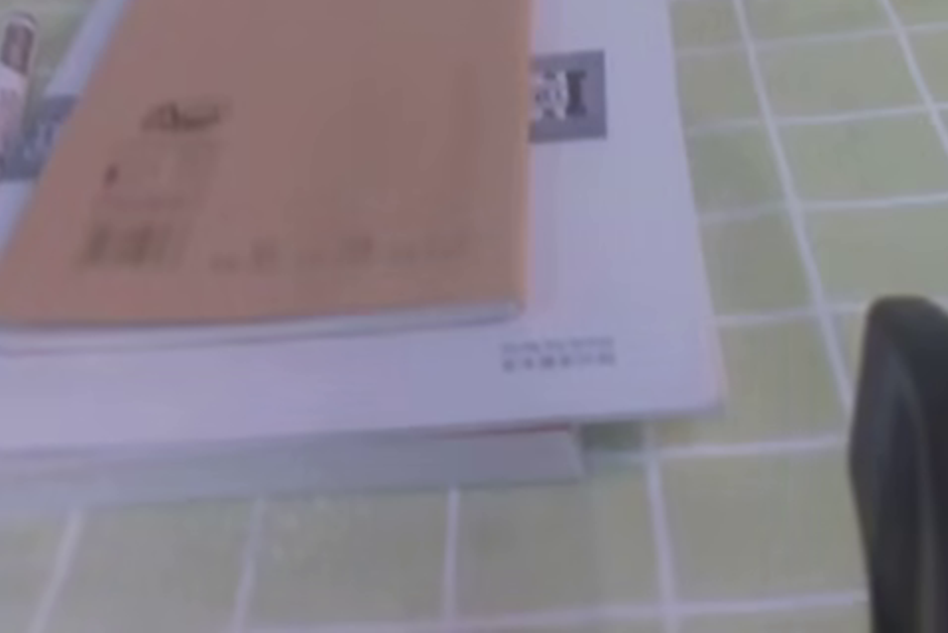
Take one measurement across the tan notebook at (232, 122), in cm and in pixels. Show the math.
Physical size ~ 14.1 cm
Opposite edges: (61, 131), (528, 107)
Size in pixels = sqrt((528 - 61)**2 + (131 - 107)**2) = 468 px
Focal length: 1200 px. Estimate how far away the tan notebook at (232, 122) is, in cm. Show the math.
Depth = focal length * physical size / size in pixels = 1200 * 14.1 / 468 = 36.2 cm
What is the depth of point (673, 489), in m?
0.271
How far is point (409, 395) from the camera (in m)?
0.279
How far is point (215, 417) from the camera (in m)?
0.284
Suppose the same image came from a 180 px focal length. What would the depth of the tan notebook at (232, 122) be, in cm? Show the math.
Depth = focal length * physical size / size in pixels = 180 * 14.1 / 468 = 5.4 cm
